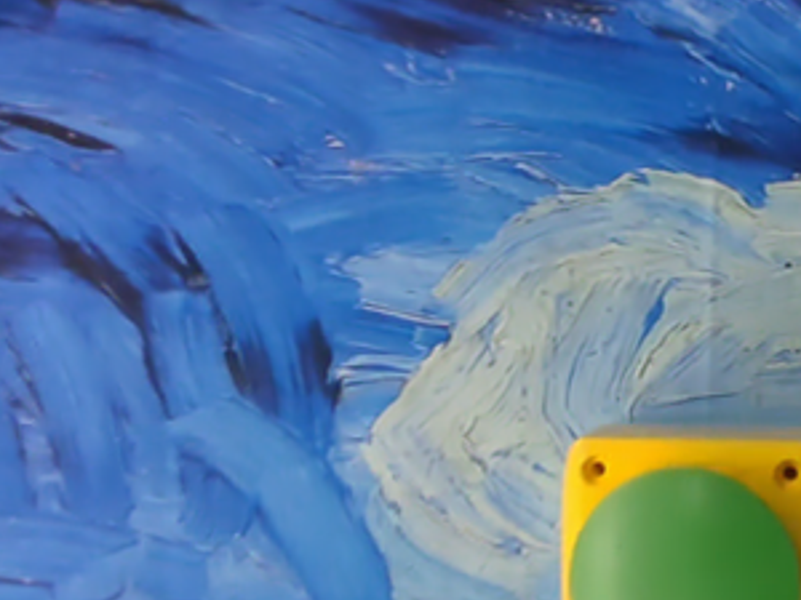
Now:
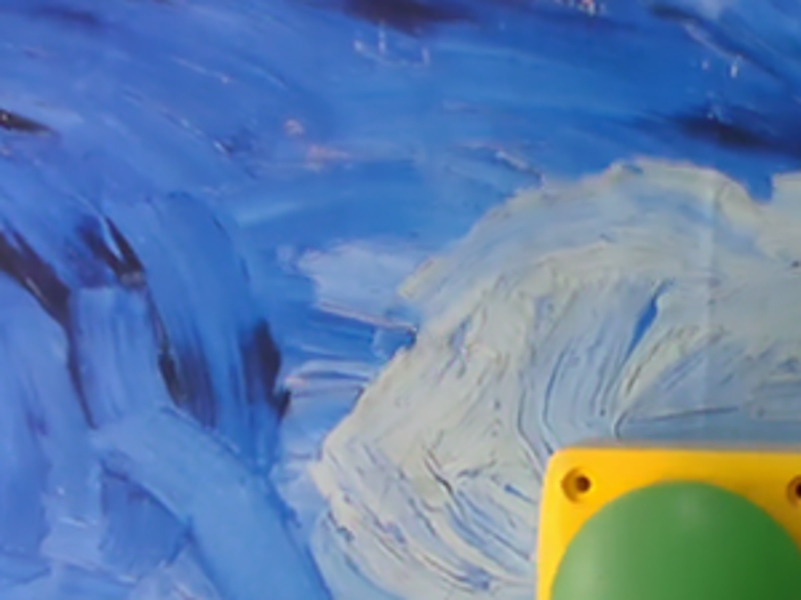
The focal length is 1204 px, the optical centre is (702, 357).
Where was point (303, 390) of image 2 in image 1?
[353, 381]
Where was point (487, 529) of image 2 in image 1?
[518, 503]
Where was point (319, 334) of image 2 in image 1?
[365, 331]
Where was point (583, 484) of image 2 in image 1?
[599, 469]
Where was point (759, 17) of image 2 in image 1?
[752, 36]
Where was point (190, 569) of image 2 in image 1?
[260, 538]
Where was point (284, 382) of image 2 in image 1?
[336, 373]
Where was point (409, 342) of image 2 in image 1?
[446, 337]
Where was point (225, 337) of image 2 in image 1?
[283, 334]
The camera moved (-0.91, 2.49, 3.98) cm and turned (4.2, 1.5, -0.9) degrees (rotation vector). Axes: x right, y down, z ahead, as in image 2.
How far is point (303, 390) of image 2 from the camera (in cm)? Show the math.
Same point in image 1: (353, 381)
Lens distortion: small
With the camera's turn undone = (353, 381) rotated by (-4.2, -1.5, 0.9) degrees = (316, 464)
Shift in y = 464 - 390 = 74 px
Pixels from centre = 464 - 357 = 107 px
Depth = (focal length × move down - pixels from centre × move ahead) / shift = (1204 × 2.49 - 107 × 3.98) / 74 = (2997.96 - 425.86) / 74 = 2572.1 / 74 = 34.8 cm
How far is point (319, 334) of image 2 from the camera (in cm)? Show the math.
Same point in image 1: (365, 331)
Lens distortion: small
With the camera's turn undone = (365, 331) rotated by (-4.2, -1.5, 0.9) degrees = (330, 414)
Shift in y = 414 - 334 = 80 px
Pixels from centre = 414 - 357 = 57 px
Depth = (focal length × move down - pixels from centre × move ahead) / shift = (1204 × 2.49 - 57 × 3.98) / 80 = (2997.96 - 226.86) / 80 = 2771.1 / 80 = 34.6 cm
